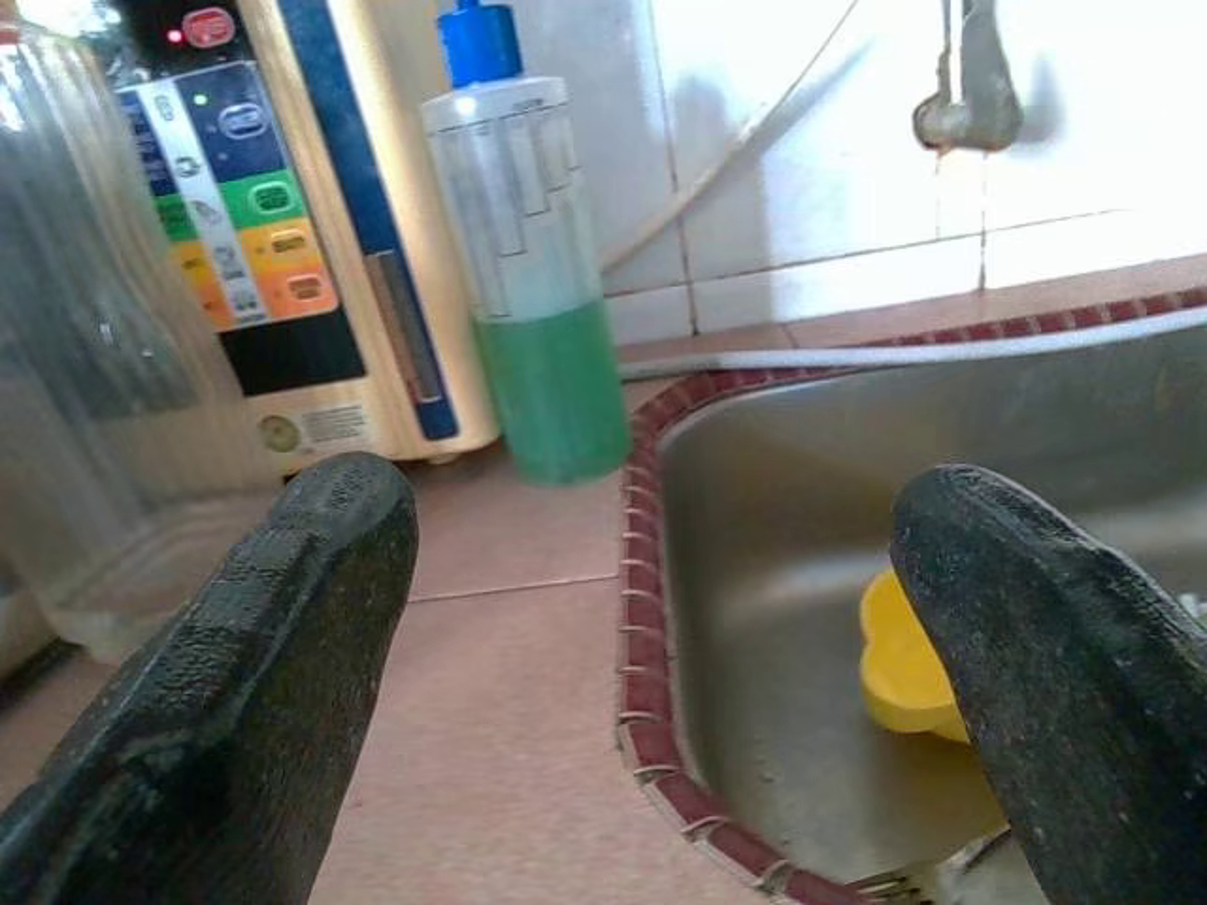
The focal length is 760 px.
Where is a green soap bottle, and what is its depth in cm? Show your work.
Location: (538, 283)
Endpoints: (462, 253), (590, 230)
Apparent size = sqrt((590 - 462)^2 + (253 - 230)^2) = 130 px
Physical size ≈ 5.5 cm
Distance from the camera = focal length * physical size / apparent size = 760 * 5.5 / 130 = 32.2 cm
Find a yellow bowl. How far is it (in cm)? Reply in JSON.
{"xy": [908, 660], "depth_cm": 36.6}
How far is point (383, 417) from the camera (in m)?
0.35
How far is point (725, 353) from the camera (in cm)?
44.7
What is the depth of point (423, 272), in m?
0.32
